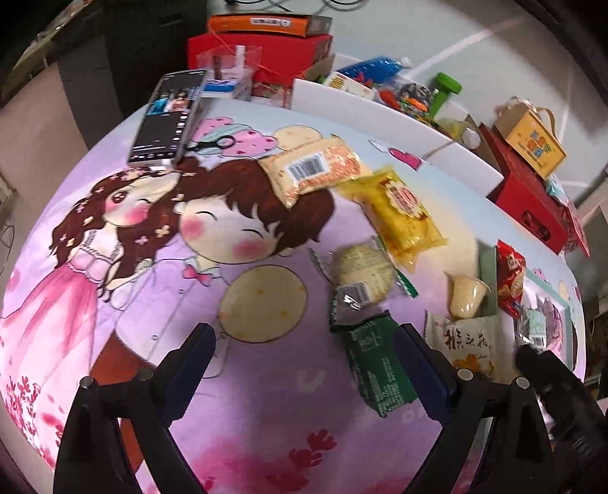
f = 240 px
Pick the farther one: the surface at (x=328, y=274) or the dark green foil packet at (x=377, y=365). That would be the surface at (x=328, y=274).
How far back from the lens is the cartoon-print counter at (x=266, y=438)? Close to 12.4 cm.
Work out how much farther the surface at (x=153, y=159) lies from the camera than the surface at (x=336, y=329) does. Approximately 5.6 cm.
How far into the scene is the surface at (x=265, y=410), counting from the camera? Roughly 13.5 cm from the viewpoint.
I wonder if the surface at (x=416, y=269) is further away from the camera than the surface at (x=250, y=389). yep
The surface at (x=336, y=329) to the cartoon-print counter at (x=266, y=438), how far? I get 9.8 cm.
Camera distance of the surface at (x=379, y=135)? It's about 34.6 cm away.
